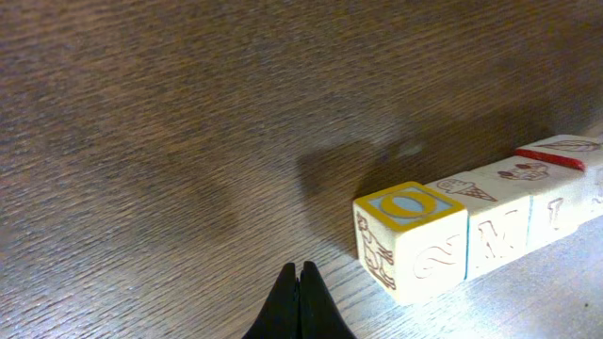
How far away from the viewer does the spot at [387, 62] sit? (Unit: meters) 0.114 m
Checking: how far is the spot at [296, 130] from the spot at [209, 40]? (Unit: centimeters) 4.0 cm
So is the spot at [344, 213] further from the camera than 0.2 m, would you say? no
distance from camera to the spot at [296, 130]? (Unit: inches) 4.3 in
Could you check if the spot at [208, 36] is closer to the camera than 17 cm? yes
